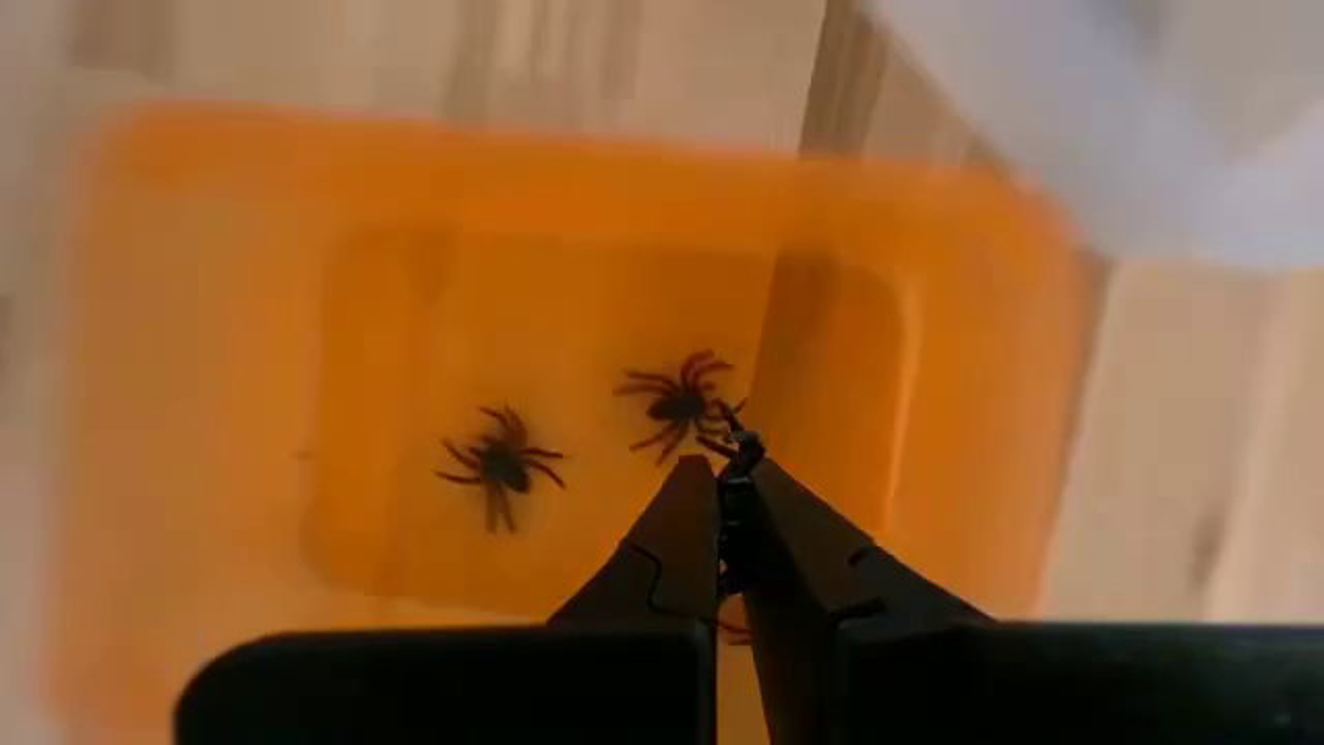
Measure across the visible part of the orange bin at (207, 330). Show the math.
True size ≈ 27.9 cm
Opposite edges: (74, 420), (1057, 471)
Apparent size = √((1057 − 74)² + (471 − 420)²) = 984 px
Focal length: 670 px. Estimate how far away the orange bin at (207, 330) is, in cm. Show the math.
Depth = focal length × true size / apparent size = 670 × 27.9 / 984 = 19.0 cm
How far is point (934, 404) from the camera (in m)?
0.179
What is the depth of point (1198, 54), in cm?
17.0
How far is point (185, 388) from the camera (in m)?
0.192
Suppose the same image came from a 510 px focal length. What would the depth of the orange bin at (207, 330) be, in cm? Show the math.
Depth = focal length × true size / apparent size = 510 × 27.9 / 984 = 14.5 cm
